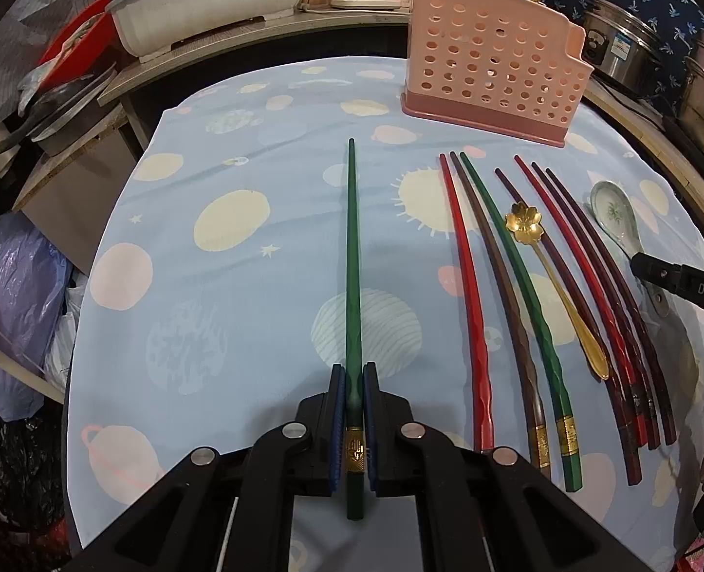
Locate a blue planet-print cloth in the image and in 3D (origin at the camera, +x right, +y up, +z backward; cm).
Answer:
(216, 280), at (-7.4, 0.3, -15.2)

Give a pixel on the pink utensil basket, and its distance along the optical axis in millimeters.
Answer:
[489, 62], 188 millimeters

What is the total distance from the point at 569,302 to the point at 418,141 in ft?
0.548

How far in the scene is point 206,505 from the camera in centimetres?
4.8

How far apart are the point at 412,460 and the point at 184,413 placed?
0.105 meters

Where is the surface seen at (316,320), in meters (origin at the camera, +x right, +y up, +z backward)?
(-0.017, -0.016, -0.140)

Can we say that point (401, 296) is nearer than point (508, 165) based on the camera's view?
Yes

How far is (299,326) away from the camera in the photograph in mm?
138

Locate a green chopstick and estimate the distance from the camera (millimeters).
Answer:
(352, 270), 151 millimeters

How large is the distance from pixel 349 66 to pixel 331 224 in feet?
1.034

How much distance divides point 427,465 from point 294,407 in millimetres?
71

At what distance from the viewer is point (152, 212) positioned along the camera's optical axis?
0.595 feet

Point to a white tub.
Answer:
(196, 13)

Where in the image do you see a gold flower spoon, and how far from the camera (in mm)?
(528, 223), 160 mm

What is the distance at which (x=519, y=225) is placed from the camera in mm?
165

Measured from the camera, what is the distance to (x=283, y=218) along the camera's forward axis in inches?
6.89

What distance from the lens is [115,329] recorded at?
132mm

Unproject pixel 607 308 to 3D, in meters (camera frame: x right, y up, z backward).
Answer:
(0.158, -0.013, -0.135)

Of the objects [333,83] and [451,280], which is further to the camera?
[333,83]

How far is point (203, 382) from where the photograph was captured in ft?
0.403

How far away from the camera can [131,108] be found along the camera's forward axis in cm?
36.7

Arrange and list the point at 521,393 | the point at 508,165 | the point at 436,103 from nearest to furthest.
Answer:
the point at 521,393 → the point at 508,165 → the point at 436,103
